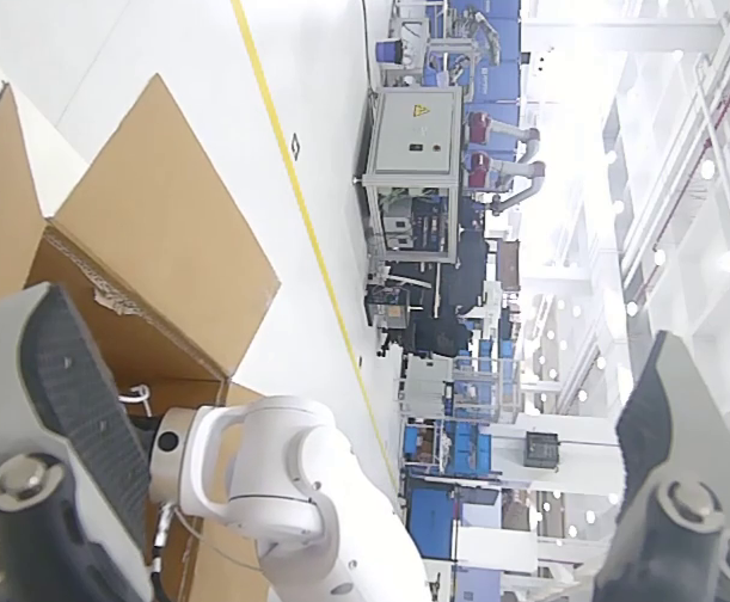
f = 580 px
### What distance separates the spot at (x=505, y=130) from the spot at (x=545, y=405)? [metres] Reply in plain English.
Looks like 3.39 m.

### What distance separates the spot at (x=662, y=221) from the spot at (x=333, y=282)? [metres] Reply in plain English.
Looks like 4.18 m.

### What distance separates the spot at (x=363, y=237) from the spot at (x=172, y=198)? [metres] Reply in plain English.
Looks like 4.77 m.

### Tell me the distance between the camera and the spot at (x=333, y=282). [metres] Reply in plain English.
Close to 4.21 m.

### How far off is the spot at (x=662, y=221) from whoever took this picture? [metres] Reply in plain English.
The spot at (x=662, y=221) sits about 6.26 m away.

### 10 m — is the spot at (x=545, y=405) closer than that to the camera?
yes

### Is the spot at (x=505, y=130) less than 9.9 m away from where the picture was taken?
yes

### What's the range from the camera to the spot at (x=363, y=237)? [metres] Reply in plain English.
5.16 m or so.

